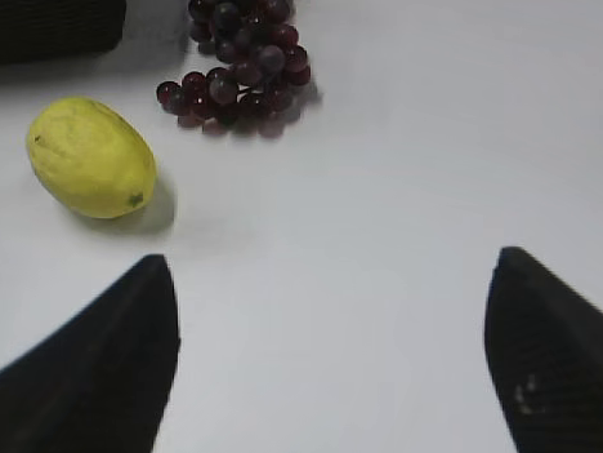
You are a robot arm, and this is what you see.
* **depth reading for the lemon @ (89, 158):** 37cm.
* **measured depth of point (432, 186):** 42cm.
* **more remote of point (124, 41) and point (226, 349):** Point (124, 41).
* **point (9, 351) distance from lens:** 37cm.
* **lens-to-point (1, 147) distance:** 45cm.
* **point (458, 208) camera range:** 41cm.
